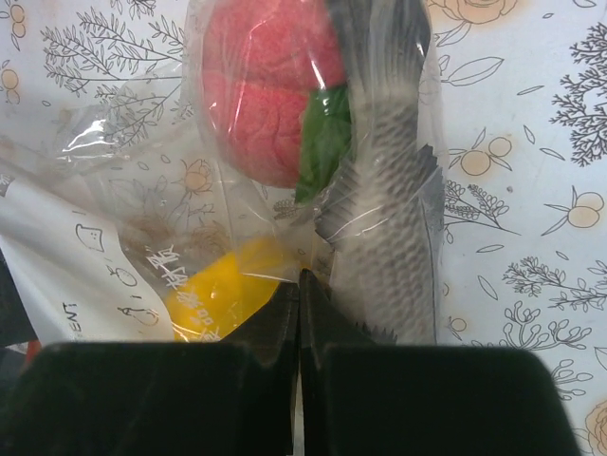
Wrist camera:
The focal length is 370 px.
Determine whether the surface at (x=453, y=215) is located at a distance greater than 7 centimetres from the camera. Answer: Yes.
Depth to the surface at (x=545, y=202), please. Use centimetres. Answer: 15.3
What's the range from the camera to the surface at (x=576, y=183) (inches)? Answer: 5.8
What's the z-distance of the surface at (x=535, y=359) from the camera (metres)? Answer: 0.033
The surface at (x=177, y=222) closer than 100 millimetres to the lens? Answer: No.
